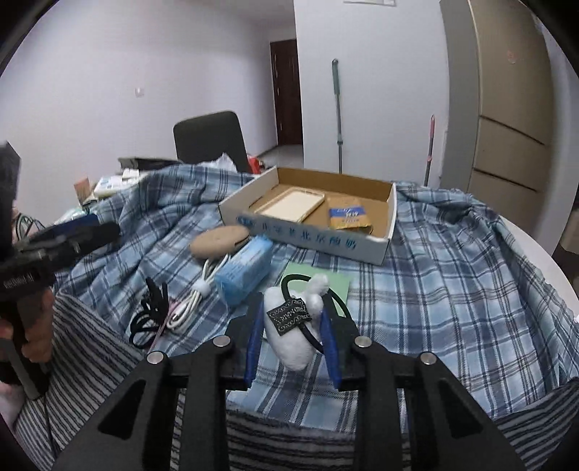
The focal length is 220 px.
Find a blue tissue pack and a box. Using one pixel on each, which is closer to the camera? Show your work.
Blue tissue pack: pixel (244, 272), depth ~ 20.2 cm
Box: pixel (376, 195), depth ~ 37.6 cm
Depths: 20.2 < 37.6
Answer: blue tissue pack
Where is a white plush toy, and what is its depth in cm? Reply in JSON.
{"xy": [292, 349], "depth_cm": 9.9}
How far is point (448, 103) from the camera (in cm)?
87.5
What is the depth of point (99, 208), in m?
0.307
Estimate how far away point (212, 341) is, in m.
0.077
